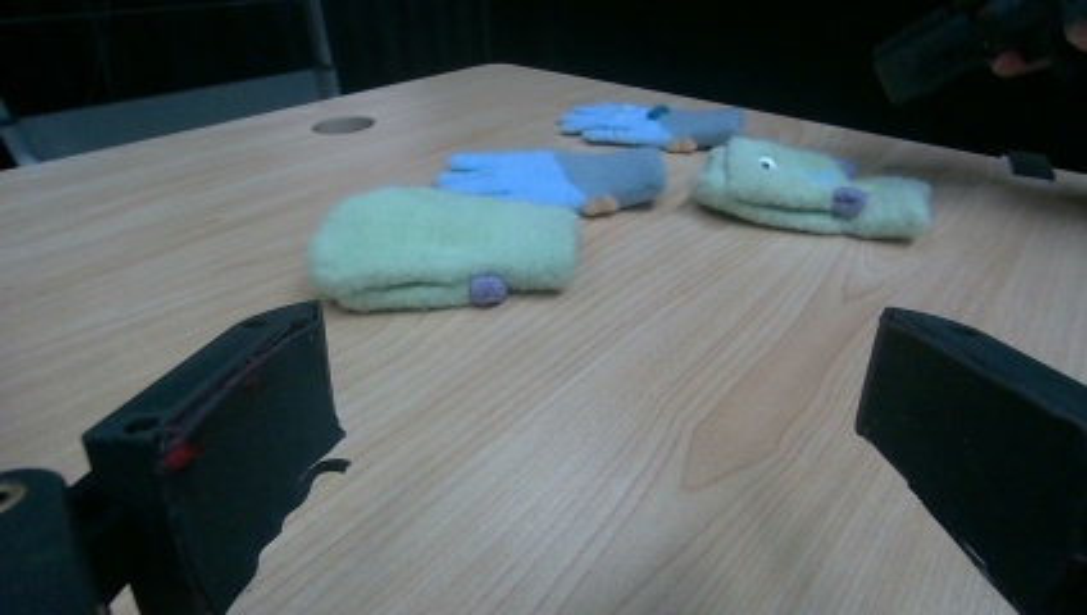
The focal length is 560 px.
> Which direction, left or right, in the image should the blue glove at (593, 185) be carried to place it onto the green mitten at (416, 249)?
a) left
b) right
a
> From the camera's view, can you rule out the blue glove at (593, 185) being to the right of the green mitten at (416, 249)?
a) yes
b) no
b
